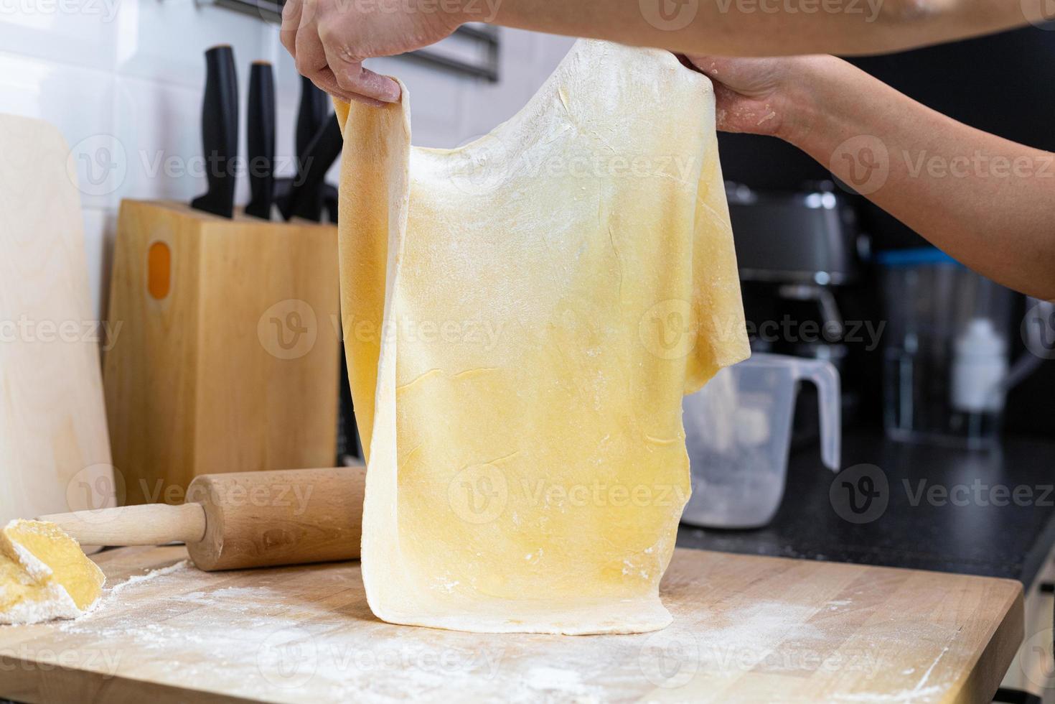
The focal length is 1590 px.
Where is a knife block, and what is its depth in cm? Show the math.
Pixel: (219, 346)
Opposite edges: (177, 503), (237, 213)
Size in pixels = √((237 − 177)² + (503 − 213)²) = 296 px
Actual size ≈ 21.8 cm
Depth = focal length × actual size / size in pixels = 1590 × 21.8 / 296 = 117.1 cm
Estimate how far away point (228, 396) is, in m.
1.163
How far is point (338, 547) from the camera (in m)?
1.073
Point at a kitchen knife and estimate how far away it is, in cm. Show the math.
Pixel: (219, 132)
Opposite edges: (219, 214), (220, 45)
Size in pixels = √((220 − 219)² + (214 − 45)²) = 169 px
Actual size ≈ 12.6 cm
Depth = focal length × actual size / size in pixels = 1590 × 12.6 / 169 = 118.5 cm
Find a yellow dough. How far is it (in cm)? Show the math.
Pixel: (536, 344)
Opposite edges: (489, 631), (583, 44)
Size in pixels = √((583 − 489)² + (631 − 44)²) = 594 px
Actual size ≈ 38.2 cm
Depth = focal length × actual size / size in pixels = 1590 × 38.2 / 594 = 102.3 cm
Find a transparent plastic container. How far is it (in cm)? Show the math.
Pixel: (751, 438)
Opposite edges: (694, 524), (802, 360)
Size in pixels = √((802 − 694)² + (524 − 360)²) = 196 px
Actual size ≈ 15.8 cm
Depth = focal length × actual size / size in pixels = 1590 × 15.8 / 196 = 128.2 cm
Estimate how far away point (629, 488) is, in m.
1.021
